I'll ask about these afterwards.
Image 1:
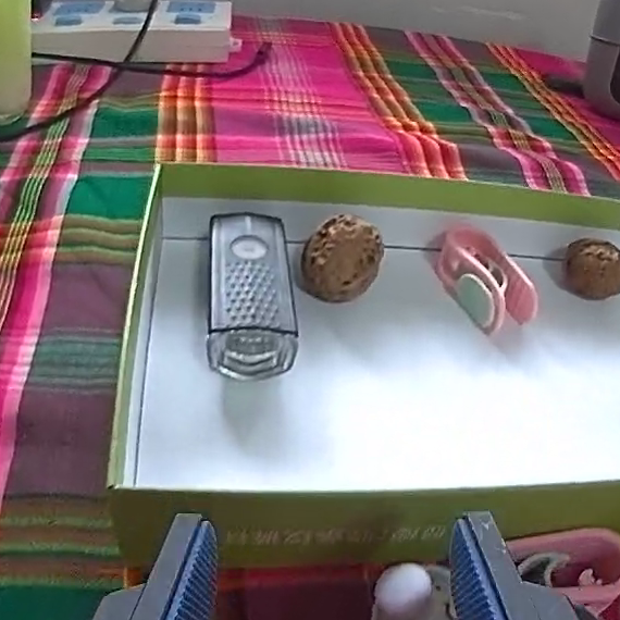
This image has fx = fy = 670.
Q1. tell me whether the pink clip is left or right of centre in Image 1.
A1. right

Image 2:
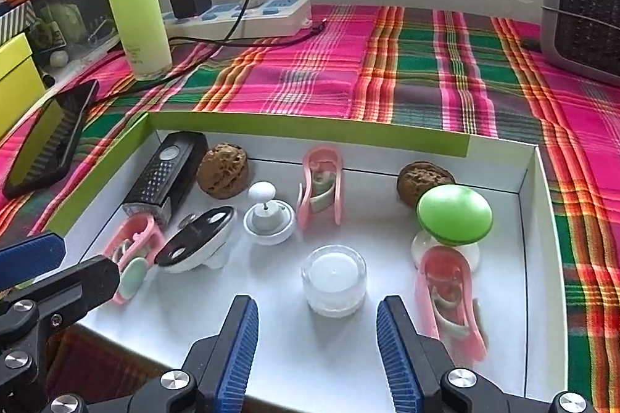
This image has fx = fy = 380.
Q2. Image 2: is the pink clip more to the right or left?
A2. right

